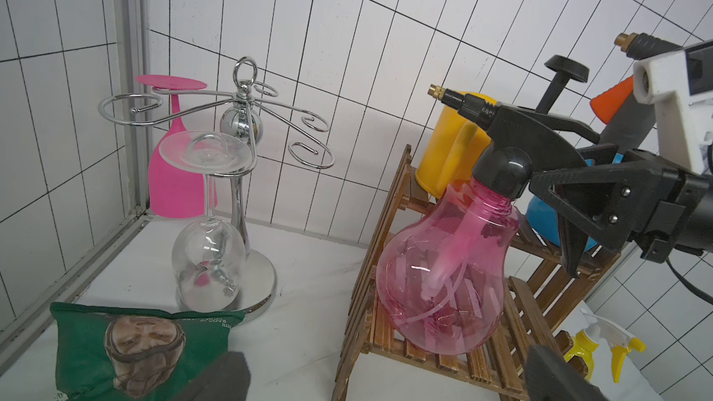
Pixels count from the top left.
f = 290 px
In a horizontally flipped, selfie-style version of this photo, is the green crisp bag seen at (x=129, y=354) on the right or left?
right
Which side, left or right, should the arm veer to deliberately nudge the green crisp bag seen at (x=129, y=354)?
left
